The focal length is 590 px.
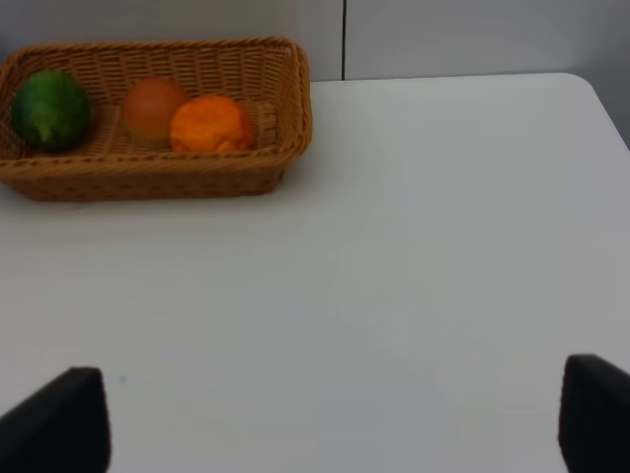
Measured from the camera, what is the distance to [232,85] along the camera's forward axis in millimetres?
626

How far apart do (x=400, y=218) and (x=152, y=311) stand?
0.224 metres

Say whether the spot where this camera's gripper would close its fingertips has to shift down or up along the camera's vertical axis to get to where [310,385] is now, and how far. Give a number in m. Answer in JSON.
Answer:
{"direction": "down", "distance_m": 0.070}

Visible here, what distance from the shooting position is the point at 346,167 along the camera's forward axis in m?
0.572

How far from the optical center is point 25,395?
41.5 cm

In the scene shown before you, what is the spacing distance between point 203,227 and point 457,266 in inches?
8.66

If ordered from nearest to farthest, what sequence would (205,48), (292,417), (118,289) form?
(292,417)
(118,289)
(205,48)

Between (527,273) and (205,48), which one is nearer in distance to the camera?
(527,273)

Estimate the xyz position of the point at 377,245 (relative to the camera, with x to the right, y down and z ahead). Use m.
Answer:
(0.054, 0.004, 0.502)

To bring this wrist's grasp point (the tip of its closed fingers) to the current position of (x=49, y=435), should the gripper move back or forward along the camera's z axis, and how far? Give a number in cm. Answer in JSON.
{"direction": "back", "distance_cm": 2.3}

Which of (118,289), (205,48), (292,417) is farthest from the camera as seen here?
(205,48)

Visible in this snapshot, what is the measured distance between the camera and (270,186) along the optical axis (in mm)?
530

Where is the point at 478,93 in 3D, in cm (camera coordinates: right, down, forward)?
(17.9, -16.0, 65.0)

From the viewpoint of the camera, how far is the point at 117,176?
0.496 metres

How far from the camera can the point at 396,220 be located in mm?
522

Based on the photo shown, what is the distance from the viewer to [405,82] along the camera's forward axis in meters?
0.668

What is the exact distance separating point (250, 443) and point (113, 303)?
0.164 m

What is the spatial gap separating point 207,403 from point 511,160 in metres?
0.363

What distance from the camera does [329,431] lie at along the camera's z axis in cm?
39.1

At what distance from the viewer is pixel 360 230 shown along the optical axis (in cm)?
51.5

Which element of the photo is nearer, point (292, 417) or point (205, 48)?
point (292, 417)

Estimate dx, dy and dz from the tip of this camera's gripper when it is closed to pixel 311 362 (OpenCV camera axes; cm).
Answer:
(-0.6, 5.6, 30.7)

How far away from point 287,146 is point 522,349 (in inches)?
9.45

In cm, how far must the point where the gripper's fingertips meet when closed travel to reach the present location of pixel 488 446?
30.0

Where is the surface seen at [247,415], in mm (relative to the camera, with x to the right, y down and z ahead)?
(-45, 117, 400)

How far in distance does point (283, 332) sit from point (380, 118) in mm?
282
